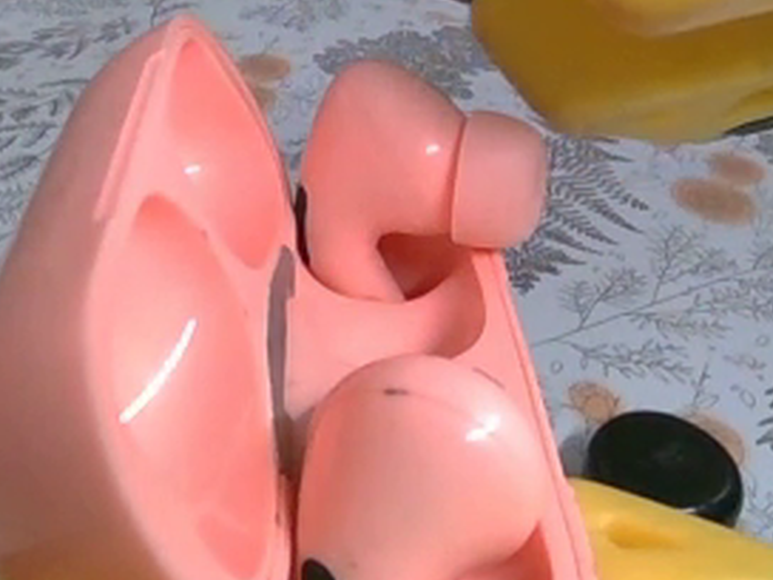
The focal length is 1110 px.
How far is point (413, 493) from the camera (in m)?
0.062
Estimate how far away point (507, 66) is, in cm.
10.1
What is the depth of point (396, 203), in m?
0.092
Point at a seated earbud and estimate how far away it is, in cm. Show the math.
Position in the image: (422, 476)
Edges: (300, 506), (535, 524)
Span in the image = √((535 - 300)² + (524 - 506)²) = 236 px
Real span ≈ 1.4 cm
Distance = focal length × real span / span in the image = 1110 × 1.4 / 236 = 6.6 cm
